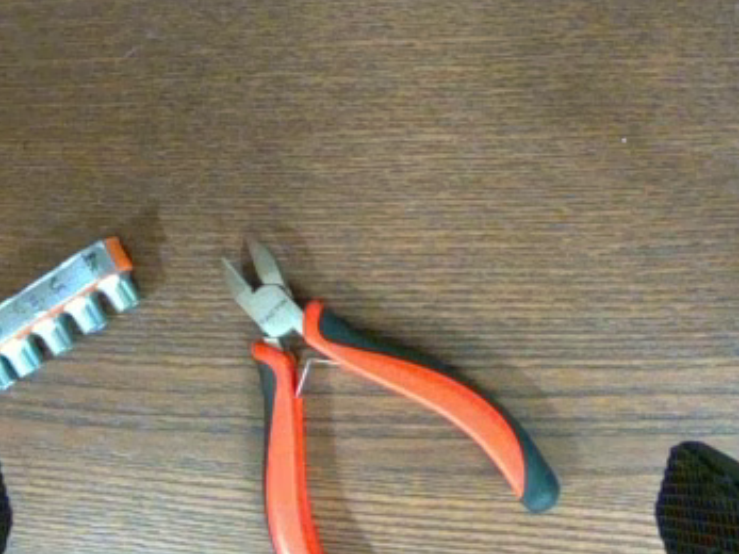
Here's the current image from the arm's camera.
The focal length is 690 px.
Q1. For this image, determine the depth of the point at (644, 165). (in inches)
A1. I'd say 7.7 in.

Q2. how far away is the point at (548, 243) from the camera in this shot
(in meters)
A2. 0.197 m.

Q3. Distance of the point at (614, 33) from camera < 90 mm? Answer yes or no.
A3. no

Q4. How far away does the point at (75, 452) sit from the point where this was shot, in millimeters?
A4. Around 217 mm.

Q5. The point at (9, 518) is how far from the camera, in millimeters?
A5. It's about 98 mm away.

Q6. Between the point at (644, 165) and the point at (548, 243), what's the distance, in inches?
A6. Estimated: 1.3 in.

